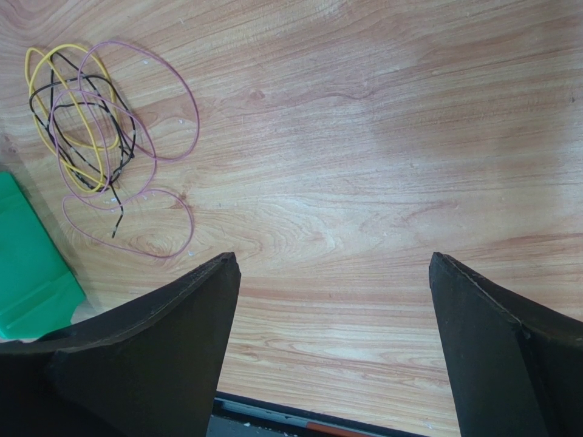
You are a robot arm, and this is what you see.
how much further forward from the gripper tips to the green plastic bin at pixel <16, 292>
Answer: 90 mm
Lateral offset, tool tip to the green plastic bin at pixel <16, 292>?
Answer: 291 mm left
